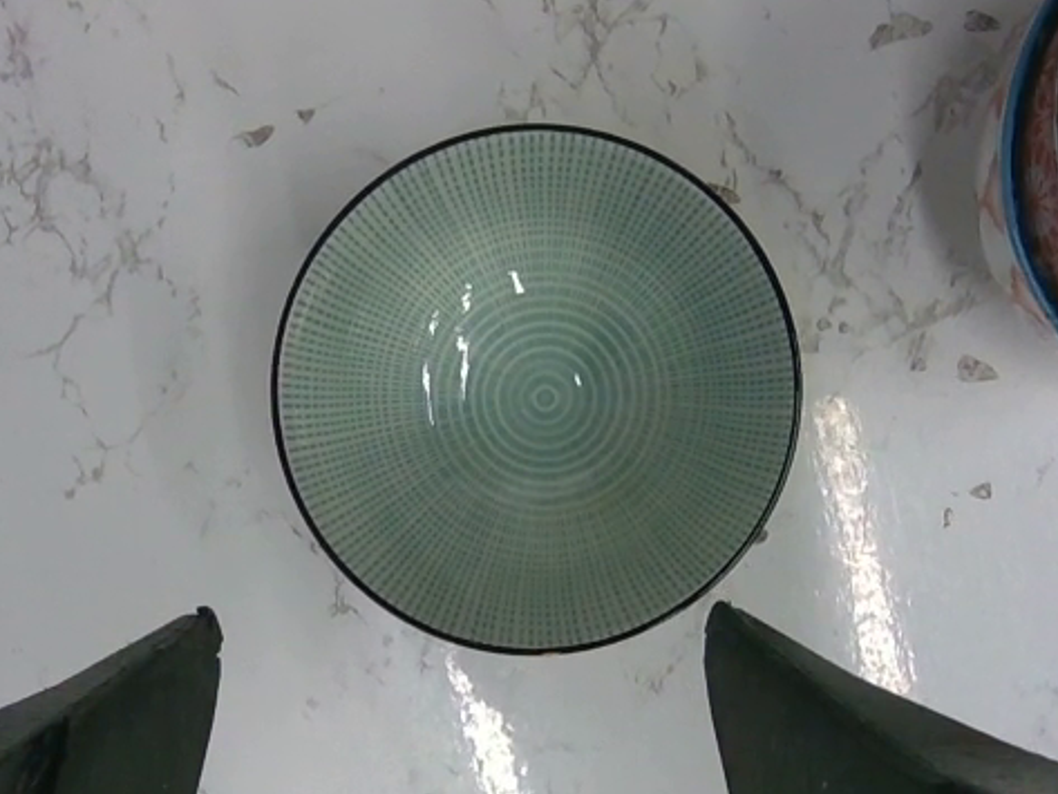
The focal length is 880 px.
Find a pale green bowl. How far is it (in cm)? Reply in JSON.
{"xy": [540, 383], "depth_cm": 23.2}
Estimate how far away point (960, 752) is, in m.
0.085
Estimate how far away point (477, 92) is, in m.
0.234
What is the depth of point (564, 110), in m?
0.234
